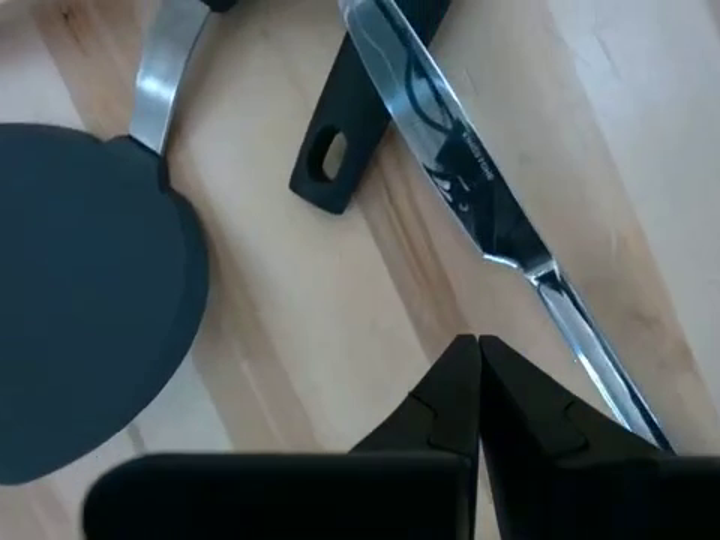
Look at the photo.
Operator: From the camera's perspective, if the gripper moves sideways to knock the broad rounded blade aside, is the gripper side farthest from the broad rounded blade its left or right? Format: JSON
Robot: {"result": "right"}
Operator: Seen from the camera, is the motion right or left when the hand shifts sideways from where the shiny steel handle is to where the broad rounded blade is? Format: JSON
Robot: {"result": "left"}
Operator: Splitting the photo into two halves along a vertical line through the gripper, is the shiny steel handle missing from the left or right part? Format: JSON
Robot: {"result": "left"}
